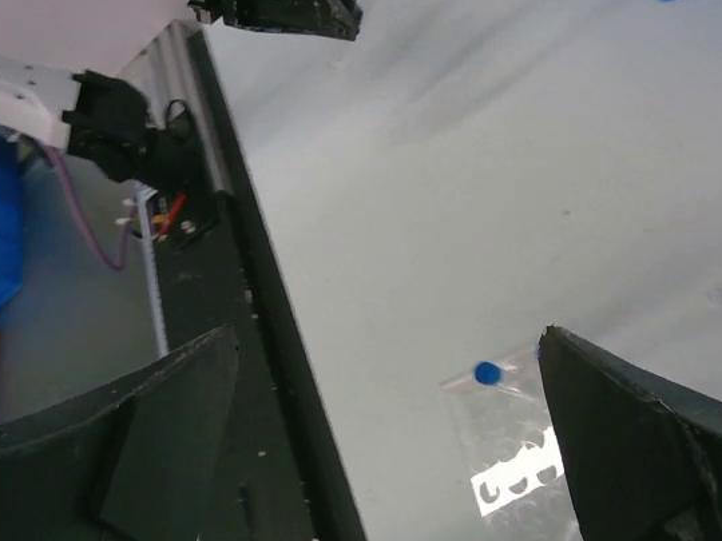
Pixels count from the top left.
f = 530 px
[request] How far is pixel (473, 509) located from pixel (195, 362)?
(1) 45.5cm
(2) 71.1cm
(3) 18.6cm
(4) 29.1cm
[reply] (4) 29.1cm
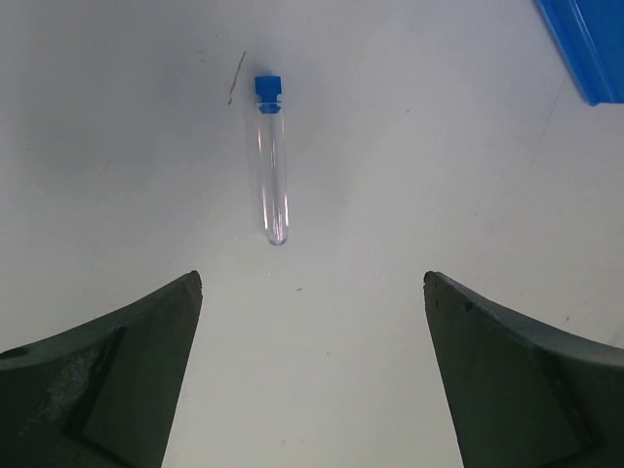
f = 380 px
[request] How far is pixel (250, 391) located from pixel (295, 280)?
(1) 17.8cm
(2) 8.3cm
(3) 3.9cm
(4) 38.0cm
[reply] (2) 8.3cm
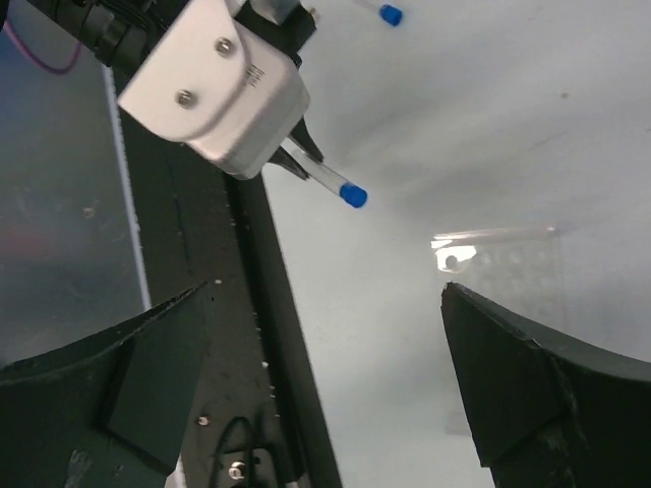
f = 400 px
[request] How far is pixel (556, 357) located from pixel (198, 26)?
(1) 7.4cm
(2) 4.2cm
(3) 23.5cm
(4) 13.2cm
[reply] (4) 13.2cm
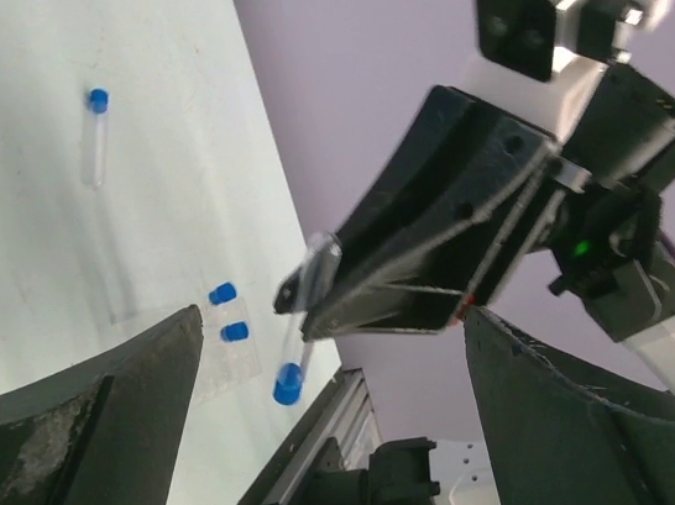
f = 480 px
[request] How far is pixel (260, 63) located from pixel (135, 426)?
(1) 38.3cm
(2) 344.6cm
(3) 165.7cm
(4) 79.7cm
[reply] (4) 79.7cm
